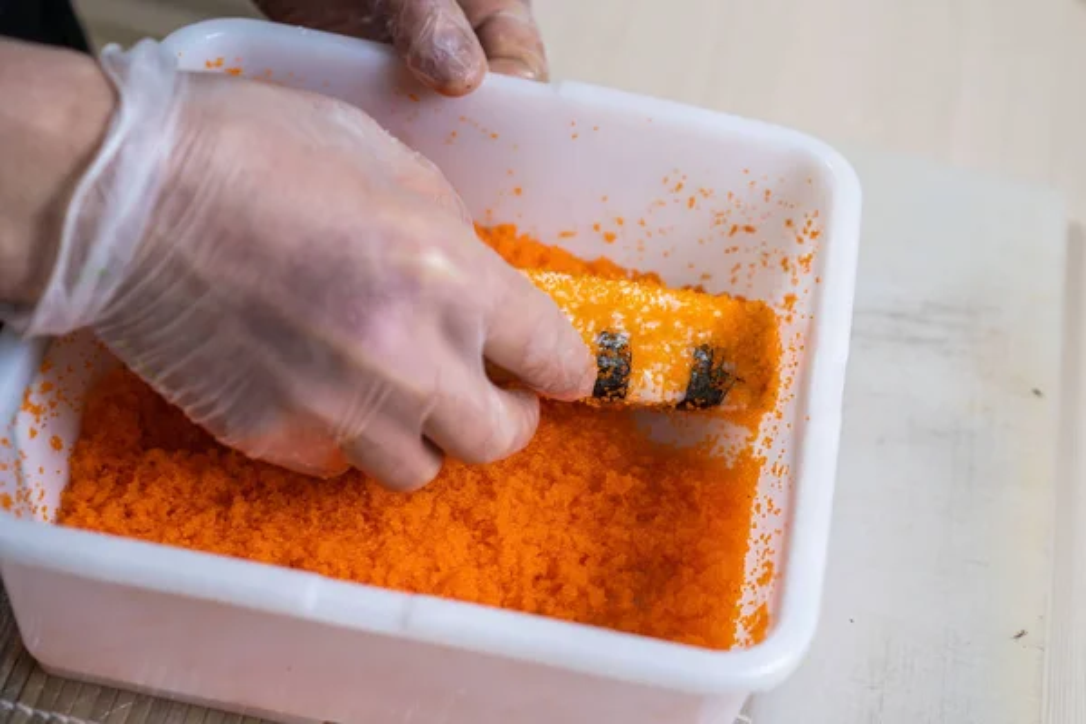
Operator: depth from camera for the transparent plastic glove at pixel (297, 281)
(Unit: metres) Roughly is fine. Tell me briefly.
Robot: Looks like 0.43m.
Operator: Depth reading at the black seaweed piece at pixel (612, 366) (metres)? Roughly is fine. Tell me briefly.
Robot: Around 0.52m.
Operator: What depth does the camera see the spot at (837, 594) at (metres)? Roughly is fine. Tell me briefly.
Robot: Close to 0.55m.
